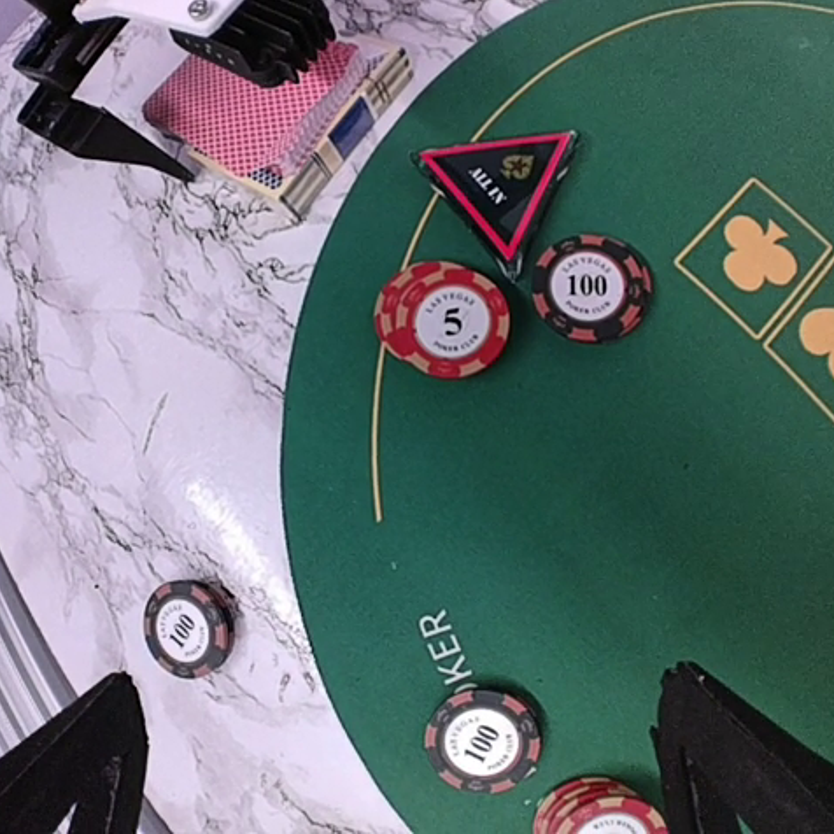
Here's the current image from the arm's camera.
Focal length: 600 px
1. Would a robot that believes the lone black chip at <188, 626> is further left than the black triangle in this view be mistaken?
no
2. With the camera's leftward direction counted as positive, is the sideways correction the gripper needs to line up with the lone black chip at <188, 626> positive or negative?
positive
